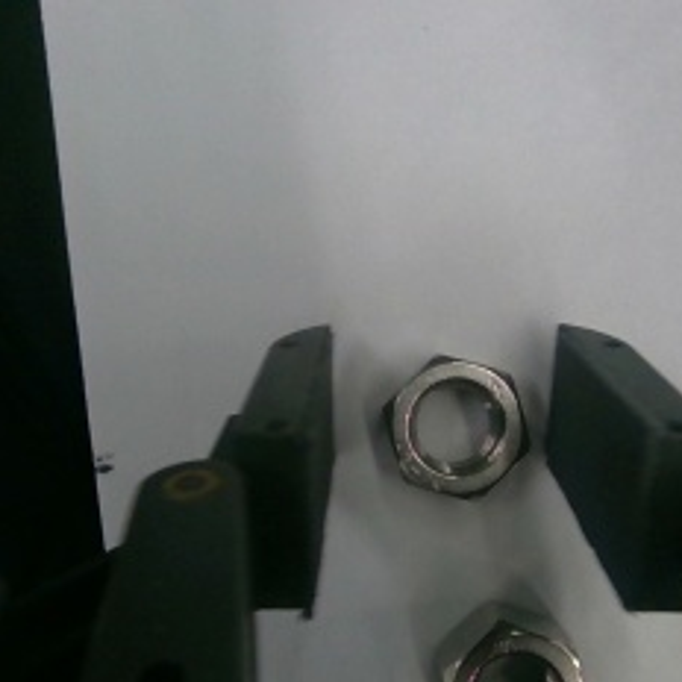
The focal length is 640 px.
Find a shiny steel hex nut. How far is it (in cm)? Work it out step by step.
Location: (465, 477)
Edges: (411, 382), (505, 475)
Size in pixels = √((505 - 411)² + (475 - 382)²) = 132 px
Real size ≈ 2.0 cm
Depth = focal length · real size / size in pixels = 640 · 2.0 / 132 = 9.7 cm
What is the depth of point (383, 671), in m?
0.109
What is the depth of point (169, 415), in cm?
11.3
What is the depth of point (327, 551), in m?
0.110
